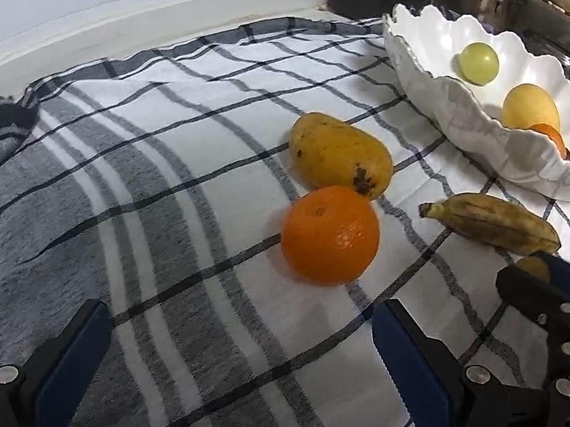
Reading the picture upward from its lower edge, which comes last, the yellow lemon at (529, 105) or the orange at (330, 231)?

The yellow lemon

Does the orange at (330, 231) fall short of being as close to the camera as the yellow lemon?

No

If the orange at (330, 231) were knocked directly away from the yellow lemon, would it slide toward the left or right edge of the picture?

Left

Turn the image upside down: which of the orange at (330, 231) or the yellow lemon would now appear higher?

The orange

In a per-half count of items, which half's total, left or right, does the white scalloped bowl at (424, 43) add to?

Right

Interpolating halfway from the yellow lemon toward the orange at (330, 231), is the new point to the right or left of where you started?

Left

